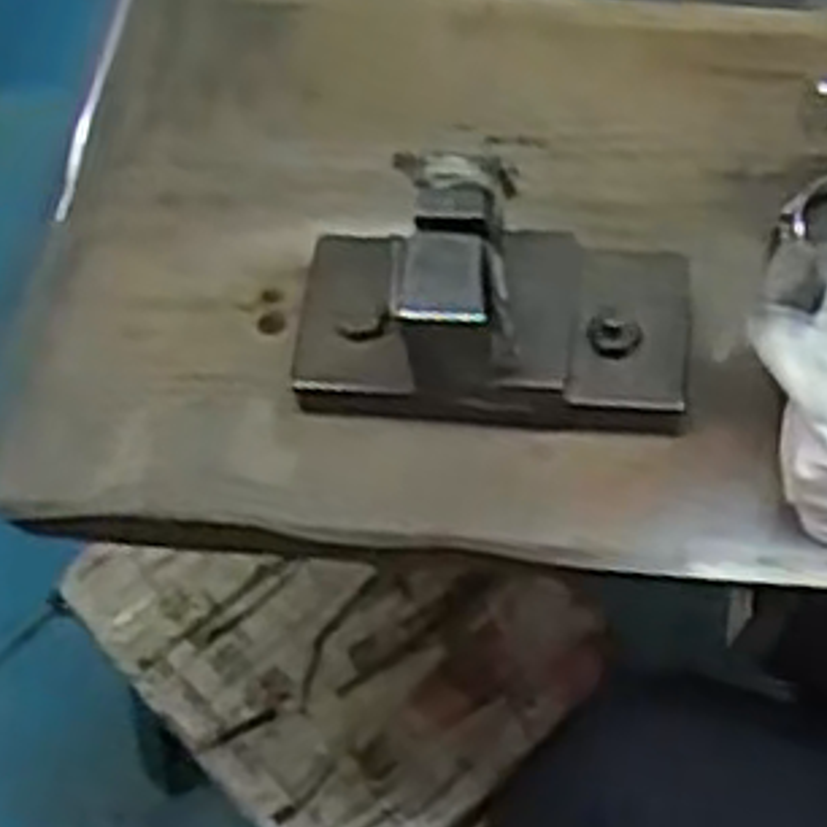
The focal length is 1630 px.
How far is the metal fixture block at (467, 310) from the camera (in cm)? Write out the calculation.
Endpoints: (301, 298), (691, 298)
Actual size ≈ 12.8 cm
Size in pixels = 691 - 301 = 390 px
Depth = focal length × actual size / size in pixels = 1630 × 12.8 / 390 = 53.5 cm
